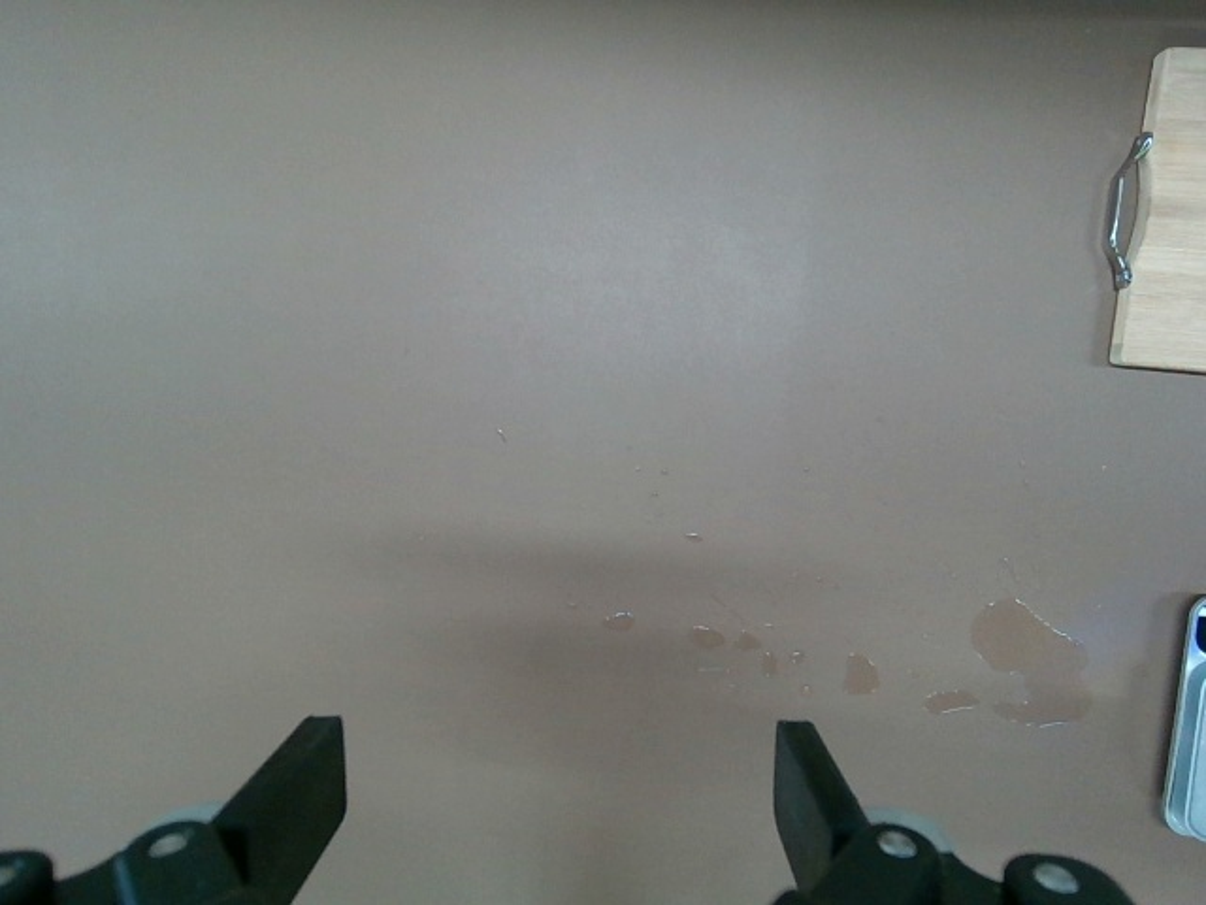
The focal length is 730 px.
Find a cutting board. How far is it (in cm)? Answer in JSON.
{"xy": [1161, 306], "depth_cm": 56.8}
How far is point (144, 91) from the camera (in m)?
0.589
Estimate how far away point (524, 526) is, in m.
0.612
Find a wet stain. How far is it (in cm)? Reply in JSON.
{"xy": [945, 702], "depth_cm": 61.2}
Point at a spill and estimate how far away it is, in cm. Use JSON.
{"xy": [1014, 641], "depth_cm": 60.5}
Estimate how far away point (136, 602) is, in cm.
63.2
